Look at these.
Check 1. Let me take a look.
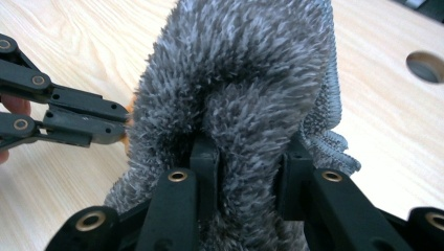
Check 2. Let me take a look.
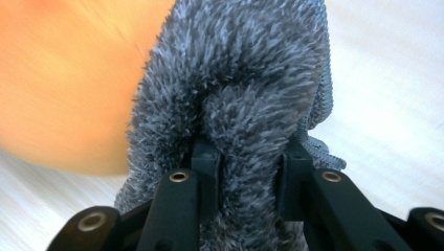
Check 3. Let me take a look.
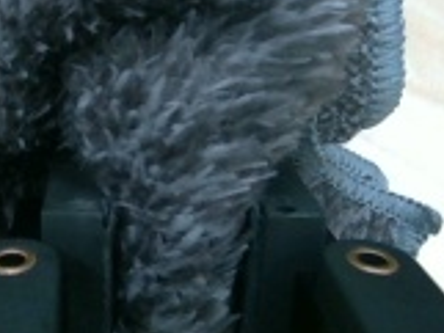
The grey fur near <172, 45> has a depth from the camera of 73 mm.
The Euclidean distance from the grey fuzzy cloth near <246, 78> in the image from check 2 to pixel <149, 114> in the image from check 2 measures 35 mm.
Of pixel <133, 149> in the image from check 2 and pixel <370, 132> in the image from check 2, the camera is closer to pixel <133, 149> in the image from check 2.
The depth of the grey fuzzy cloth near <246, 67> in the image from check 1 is 71 mm.
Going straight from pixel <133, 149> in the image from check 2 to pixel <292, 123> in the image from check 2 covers 59 mm.
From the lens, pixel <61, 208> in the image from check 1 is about 192 mm away.
